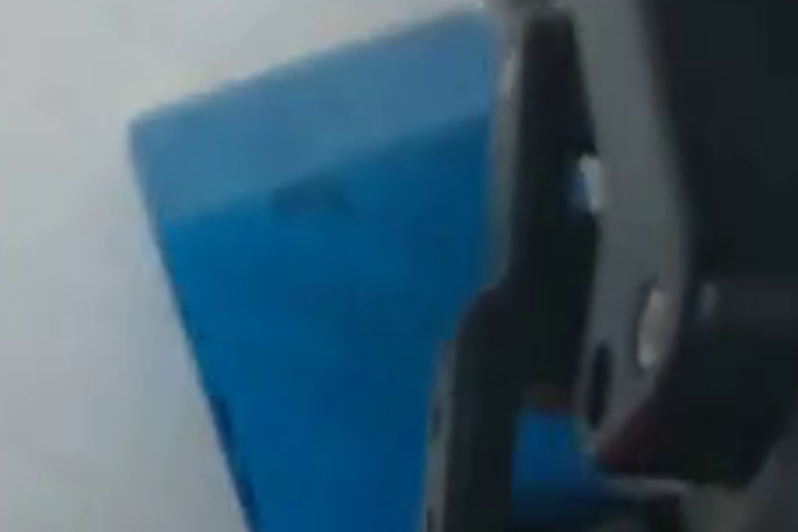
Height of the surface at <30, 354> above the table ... 0.000 metres.
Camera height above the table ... 0.275 metres.
